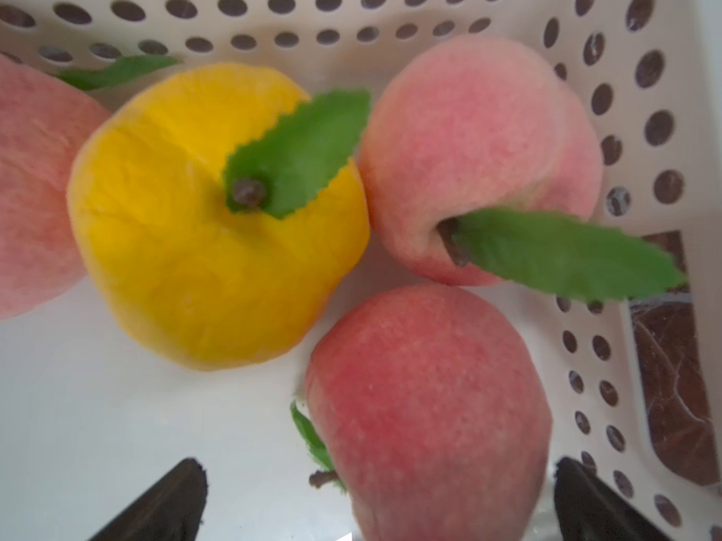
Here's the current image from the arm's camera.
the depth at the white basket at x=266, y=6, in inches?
Somewhere near 4.4 in.
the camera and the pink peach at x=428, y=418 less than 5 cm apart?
no
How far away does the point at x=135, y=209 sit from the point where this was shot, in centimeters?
The point at x=135, y=209 sits about 8.1 cm away.
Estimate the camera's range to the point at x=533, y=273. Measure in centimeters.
8.3 cm.
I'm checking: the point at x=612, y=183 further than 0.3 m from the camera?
no
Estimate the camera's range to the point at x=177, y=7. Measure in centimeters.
The camera is 10.8 cm from the point at x=177, y=7.
